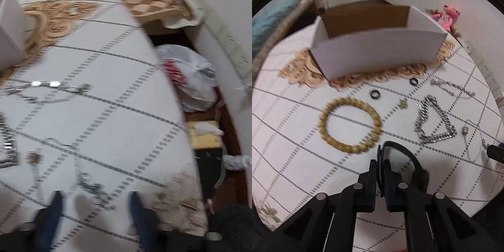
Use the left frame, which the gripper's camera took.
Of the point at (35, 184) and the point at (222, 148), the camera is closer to the point at (35, 184).
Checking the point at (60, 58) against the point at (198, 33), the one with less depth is the point at (60, 58).
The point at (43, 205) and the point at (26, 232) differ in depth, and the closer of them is the point at (26, 232).
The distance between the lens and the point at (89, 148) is one hundred forty-four millimetres.
